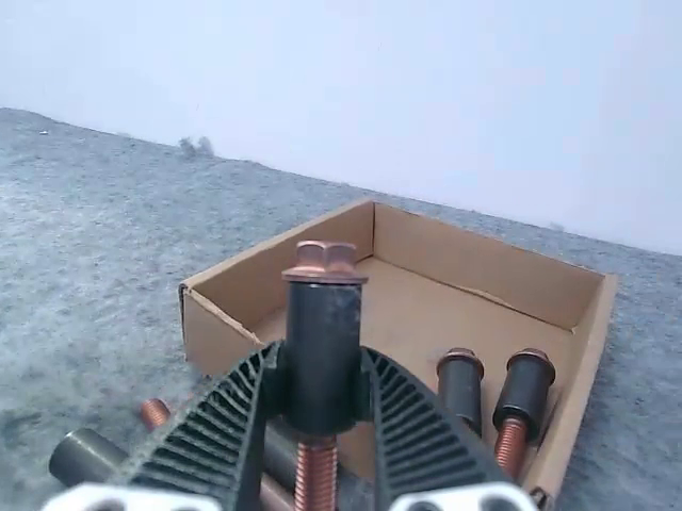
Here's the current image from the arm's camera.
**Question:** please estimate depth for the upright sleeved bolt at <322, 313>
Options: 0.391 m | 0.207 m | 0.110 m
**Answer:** 0.110 m

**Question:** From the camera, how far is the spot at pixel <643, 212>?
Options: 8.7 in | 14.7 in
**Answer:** 14.7 in

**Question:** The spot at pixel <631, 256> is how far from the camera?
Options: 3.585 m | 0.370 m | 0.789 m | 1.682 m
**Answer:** 0.370 m

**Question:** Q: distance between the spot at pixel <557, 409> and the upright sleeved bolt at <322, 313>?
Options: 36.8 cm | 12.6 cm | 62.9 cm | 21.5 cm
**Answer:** 12.6 cm

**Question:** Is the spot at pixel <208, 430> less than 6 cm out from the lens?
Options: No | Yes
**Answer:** No

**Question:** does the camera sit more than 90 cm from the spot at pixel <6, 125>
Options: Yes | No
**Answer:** No

